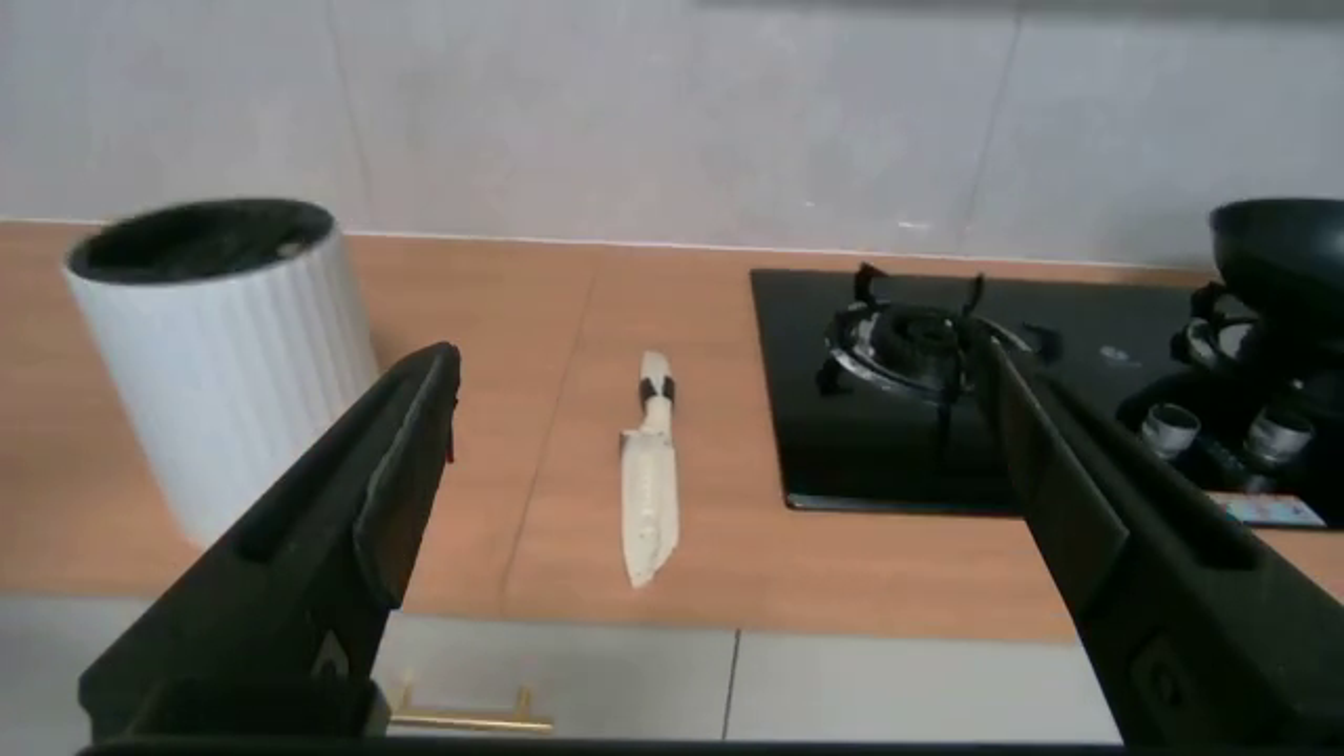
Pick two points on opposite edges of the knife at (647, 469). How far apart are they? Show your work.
Real span ~ 4.0 cm
Opposite edges: (622, 469), (675, 469)
Span in the image = 675 - 622 = 53 px
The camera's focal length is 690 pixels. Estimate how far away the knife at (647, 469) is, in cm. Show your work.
Distance from the camera = focal length * real span / span in the image = 690 * 4.0 / 53 = 52.1 cm
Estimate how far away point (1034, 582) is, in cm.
47.0
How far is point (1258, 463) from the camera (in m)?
0.566
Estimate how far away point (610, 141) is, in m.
0.865
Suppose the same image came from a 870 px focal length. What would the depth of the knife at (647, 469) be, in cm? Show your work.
Distance from the camera = focal length * real span / span in the image = 870 * 4.0 / 53 = 65.7 cm
